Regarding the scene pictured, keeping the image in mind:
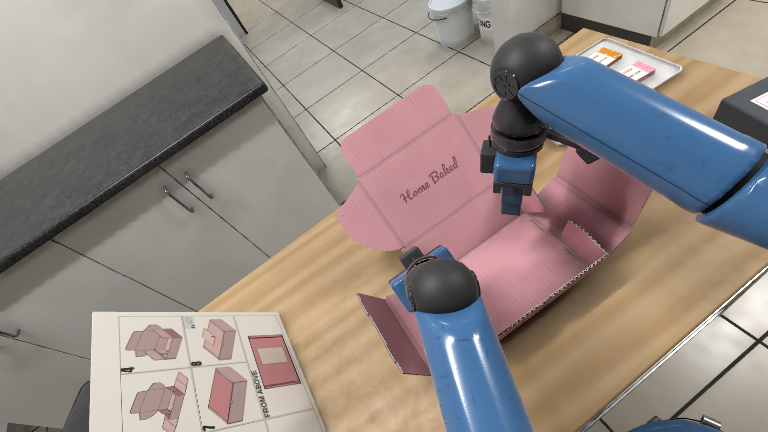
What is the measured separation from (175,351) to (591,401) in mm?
597

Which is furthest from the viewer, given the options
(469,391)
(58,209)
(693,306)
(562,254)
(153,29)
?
(153,29)

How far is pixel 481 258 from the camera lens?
65.6cm

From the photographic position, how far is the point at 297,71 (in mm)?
3004

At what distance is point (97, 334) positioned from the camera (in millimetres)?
503

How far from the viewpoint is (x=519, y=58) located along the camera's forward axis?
1.208ft

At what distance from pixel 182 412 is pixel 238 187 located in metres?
0.946

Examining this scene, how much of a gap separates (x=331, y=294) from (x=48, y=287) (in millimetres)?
1082

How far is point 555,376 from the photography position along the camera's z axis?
0.519 meters

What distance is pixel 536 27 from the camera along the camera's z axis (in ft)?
6.867

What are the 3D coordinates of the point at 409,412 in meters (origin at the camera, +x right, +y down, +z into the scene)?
(0.039, 0.301, 0.556)

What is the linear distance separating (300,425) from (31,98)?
61.79 inches

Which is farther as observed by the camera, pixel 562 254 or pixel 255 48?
pixel 255 48

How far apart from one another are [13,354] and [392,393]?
1.461 m

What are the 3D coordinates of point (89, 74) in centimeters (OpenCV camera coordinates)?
(-110.5, -53.1, 136.2)

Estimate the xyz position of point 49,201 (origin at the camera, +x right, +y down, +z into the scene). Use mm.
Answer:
(-1057, -46, 1146)

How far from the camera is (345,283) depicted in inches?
28.63

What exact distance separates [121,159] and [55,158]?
0.424 meters

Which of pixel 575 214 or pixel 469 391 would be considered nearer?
pixel 469 391

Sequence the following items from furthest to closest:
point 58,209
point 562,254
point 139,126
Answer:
point 139,126, point 58,209, point 562,254

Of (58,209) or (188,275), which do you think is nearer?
(58,209)

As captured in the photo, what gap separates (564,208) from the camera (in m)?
0.629

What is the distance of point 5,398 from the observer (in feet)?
4.361
